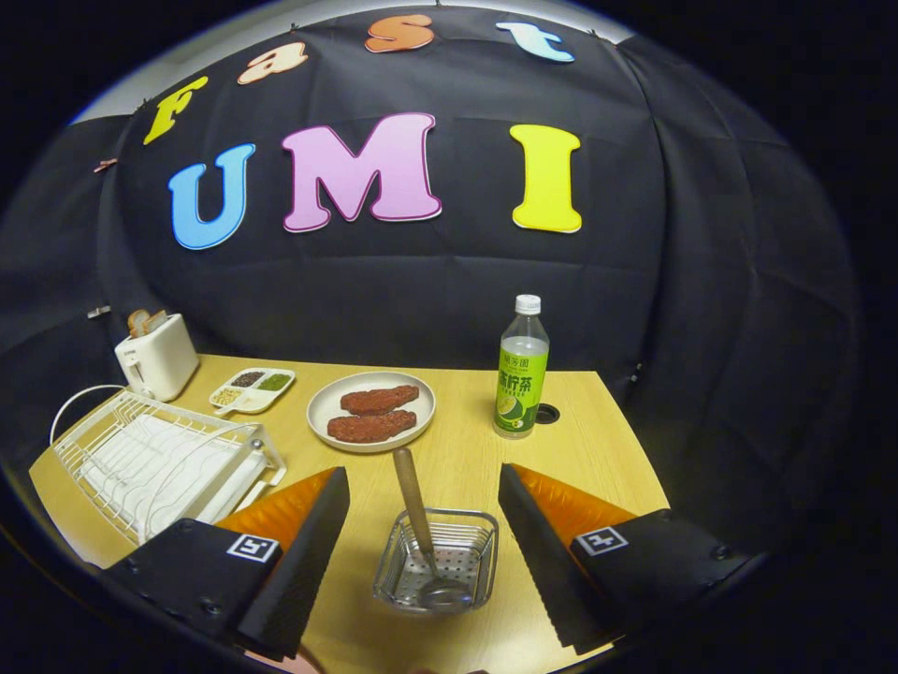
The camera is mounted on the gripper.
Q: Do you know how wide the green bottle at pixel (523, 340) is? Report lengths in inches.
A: In reality, the green bottle at pixel (523, 340) is 2.2in wide.
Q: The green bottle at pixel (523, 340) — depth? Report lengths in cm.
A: The estimated depth of the green bottle at pixel (523, 340) from the camera is 33.5cm.
